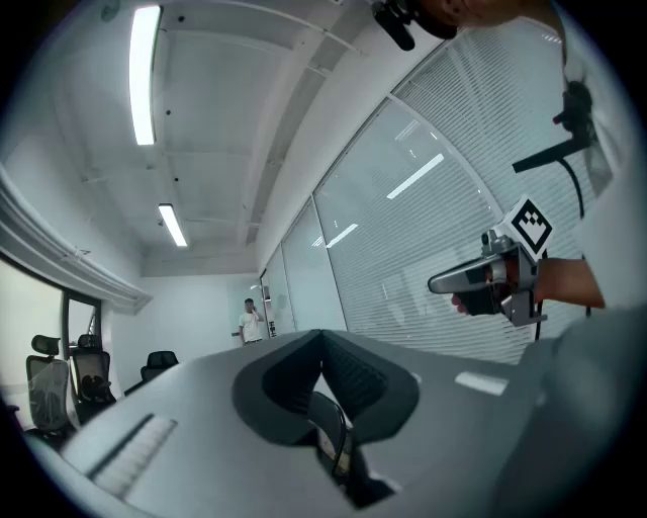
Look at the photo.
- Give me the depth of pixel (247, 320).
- 9.1 ft
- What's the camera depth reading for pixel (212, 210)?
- 8.2 ft
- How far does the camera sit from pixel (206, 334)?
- 8.6 ft
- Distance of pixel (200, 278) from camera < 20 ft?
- yes
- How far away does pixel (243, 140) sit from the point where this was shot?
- 5.2 ft
